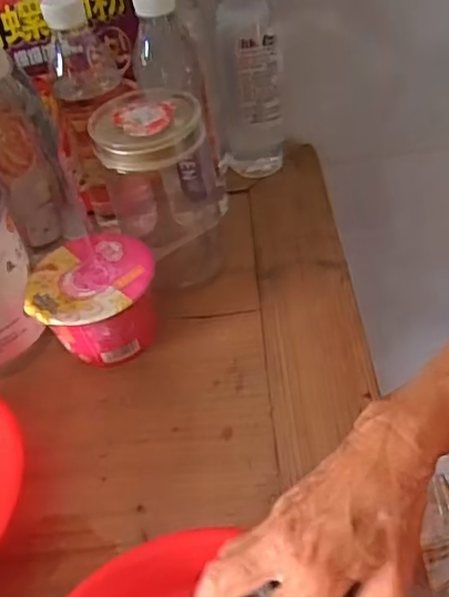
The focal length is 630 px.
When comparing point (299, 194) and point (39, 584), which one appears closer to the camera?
point (39, 584)

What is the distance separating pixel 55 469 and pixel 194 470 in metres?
0.099

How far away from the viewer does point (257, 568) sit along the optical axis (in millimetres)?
315

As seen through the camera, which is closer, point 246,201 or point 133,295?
point 133,295

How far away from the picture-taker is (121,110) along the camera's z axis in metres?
0.489

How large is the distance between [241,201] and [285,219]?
53 millimetres

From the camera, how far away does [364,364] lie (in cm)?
48.0

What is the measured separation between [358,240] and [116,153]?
0.469 m

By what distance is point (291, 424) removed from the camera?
0.453m

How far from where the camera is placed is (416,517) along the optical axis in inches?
11.77

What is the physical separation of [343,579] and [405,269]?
675 mm

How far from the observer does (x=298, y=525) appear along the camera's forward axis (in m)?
0.308

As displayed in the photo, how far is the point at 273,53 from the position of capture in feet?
1.951

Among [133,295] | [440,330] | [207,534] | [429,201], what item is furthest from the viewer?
[440,330]

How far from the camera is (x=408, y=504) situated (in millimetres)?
298

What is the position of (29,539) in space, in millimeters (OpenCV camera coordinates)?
(-126, 157, 425)

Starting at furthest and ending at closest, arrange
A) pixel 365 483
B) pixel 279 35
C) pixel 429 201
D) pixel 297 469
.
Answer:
1. pixel 429 201
2. pixel 279 35
3. pixel 297 469
4. pixel 365 483

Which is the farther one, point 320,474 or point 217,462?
point 217,462

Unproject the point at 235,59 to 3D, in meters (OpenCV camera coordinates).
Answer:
(0.011, -0.234, 0.604)

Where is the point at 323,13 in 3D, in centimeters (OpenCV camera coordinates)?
(9.6, -27.8, 59.5)

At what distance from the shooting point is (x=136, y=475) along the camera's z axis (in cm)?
44.4

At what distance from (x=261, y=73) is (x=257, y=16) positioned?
0.055 meters

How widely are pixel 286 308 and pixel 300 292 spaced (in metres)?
0.022
